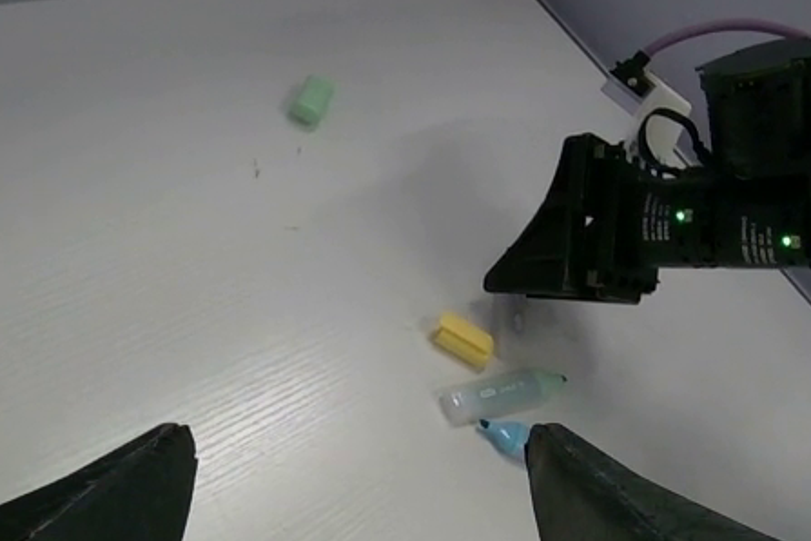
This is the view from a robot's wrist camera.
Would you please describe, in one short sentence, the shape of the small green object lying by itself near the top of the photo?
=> It is roughly a short cylinder.
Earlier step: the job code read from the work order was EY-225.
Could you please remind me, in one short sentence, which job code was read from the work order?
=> The job code was EY-225.
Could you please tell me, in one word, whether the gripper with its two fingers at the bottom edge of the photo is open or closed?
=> Open
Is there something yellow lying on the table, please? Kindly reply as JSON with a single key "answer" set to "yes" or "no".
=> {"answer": "yes"}
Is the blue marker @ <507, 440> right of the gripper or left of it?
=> Right
